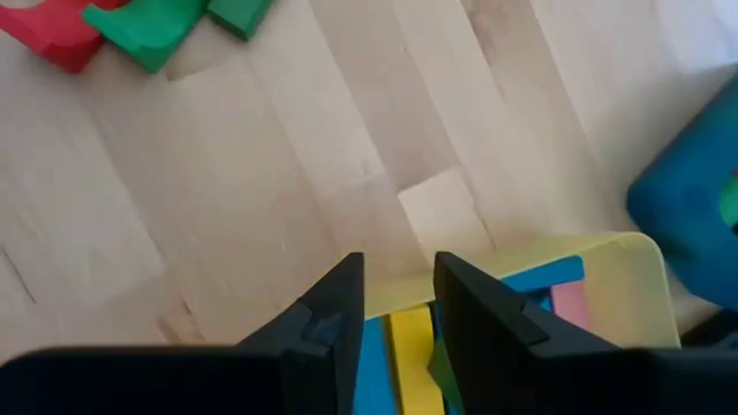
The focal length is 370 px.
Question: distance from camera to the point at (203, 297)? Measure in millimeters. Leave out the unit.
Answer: 218

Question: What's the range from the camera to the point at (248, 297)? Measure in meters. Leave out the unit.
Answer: 0.223

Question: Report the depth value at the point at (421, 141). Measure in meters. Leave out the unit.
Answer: 0.241

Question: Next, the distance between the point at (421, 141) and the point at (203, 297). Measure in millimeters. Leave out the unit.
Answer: 163

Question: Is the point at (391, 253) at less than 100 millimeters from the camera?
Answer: No.

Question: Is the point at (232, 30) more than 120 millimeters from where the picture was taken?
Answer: Yes.

